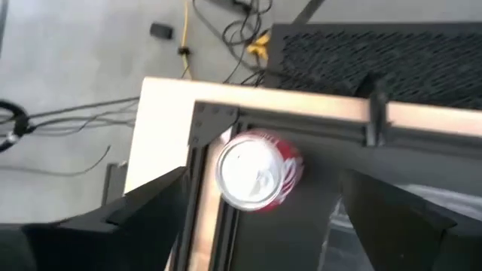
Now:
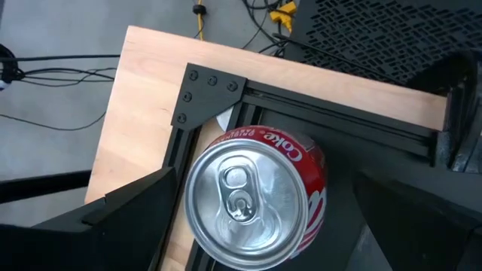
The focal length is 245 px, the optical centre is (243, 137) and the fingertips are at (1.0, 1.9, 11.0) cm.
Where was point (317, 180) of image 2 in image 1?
[289, 153]
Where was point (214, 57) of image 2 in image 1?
[214, 94]
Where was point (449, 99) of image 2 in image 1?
[369, 101]
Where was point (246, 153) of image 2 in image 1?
[247, 144]
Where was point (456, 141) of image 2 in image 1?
[376, 127]
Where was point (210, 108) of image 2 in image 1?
[215, 130]
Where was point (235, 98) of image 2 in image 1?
[232, 120]
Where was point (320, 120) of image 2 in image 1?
[293, 126]
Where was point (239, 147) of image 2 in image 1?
[242, 141]
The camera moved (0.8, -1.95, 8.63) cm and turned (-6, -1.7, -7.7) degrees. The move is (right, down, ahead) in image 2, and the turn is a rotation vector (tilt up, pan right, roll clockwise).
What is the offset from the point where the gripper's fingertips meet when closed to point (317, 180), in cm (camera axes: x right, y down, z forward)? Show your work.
Match in image 1: (289, 153)
Lens distortion: small
Corrected for the turn = (289, 153) rotated by (6, 1.7, 7.7) degrees = (296, 134)
Parallax in y = 134 - 180 = -46 px
Pixels from centre = 134 - 137 = -3 px
Depth = (focal length * move down - pixels from centre * move ahead) / parallax = (245 * (-1.95) - (-3) * 8.63) / (-46) = (-477.75 - (-25.89)) / (-46) = -451.86 / (-46) = 9.8 cm
Right of the camera = (x - centre x) * depth / focal length = (317 - 243) * 9.8 / 245 = 3.0 cm
Down from the camera = (y - centre y) * depth / focal length = (180 - 137) * 9.8 / 245 = 1.7 cm
From the fingertips = (right, down, depth) - fingertips = (3.0, 1.7, 9.8) - (1.0, 1.9, 11.0) = (2.0, -0.2, -1.2) cm
Between the fingers? yes
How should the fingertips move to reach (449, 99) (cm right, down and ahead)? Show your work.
Match in image 1: (369, 101)
Lens distortion: small
Corrected for the turn = (369, 101) rotated by (6, 1.7, 7.7) degrees = (386, 92)
Parallax in x = 386 - 449 = -63 px
Pixels from centre = 386 - 243 = 143 px
Depth = (focal length * move right - pixels from centre * move ahead) / parallax = (245 * 0.8 - 143 * 8.63) / (-63) = (196 - 1234.09) / (-63) = -1038.09 / (-63) = 16.5 cm
Right of the camera ≈ 14.1 cm
Down from the camera ≈ -2.6 cm
From the fingertips = (right, down, depth) - fingertips = (14.1, -2.6, 16.5) - (1.0, 1.9, 11.0) = (13.1, -4.5, 5.5) cm
Between the fingers? no
